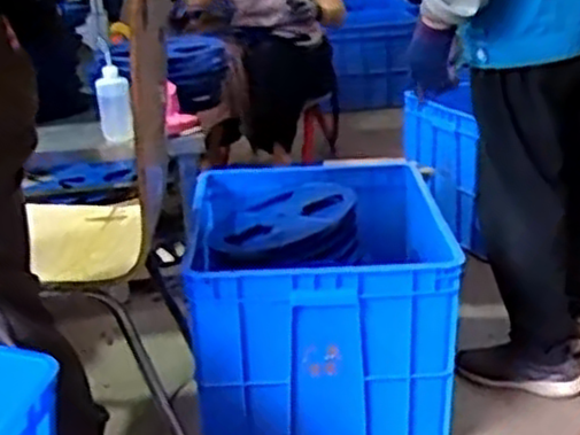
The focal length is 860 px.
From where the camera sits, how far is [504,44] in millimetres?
1462

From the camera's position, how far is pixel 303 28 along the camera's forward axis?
2735 mm

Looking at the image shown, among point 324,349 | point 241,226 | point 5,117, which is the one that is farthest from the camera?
point 241,226

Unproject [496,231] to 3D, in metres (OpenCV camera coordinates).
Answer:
(0.378, 0.026, 1.559)

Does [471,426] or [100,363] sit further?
[100,363]

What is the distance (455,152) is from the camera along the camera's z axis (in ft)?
7.322

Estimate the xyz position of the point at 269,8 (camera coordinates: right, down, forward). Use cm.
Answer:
(-5.9, -60.8, 260.3)

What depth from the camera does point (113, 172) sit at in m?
2.808

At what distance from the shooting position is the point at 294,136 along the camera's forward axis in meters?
2.850

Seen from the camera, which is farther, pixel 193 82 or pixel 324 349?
pixel 193 82

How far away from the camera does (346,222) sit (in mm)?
1662

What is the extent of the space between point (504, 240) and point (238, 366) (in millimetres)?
538

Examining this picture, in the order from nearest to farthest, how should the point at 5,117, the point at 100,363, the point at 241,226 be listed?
the point at 5,117, the point at 241,226, the point at 100,363

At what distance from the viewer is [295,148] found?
2.843 meters

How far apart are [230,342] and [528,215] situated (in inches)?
23.22

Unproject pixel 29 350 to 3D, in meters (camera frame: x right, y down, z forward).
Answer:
(-0.357, 0.184, 1.172)

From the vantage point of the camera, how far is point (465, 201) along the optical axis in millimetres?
2216

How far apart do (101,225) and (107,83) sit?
1.343 ft

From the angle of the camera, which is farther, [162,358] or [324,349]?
[162,358]

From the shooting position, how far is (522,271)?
60.89 inches

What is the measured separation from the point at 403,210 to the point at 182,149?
0.506 metres

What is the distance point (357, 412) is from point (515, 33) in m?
0.689

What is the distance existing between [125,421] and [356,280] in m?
0.542
